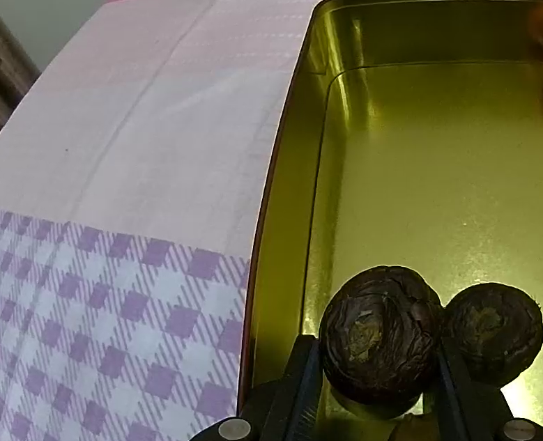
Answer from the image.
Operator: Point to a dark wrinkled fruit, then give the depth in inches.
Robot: 380,354, 3.9 in
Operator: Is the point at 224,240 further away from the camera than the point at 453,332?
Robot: Yes
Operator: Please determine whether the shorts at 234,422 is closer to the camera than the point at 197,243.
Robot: No shorts in view
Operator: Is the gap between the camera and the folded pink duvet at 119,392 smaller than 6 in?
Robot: Not in view
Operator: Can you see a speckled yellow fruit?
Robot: No
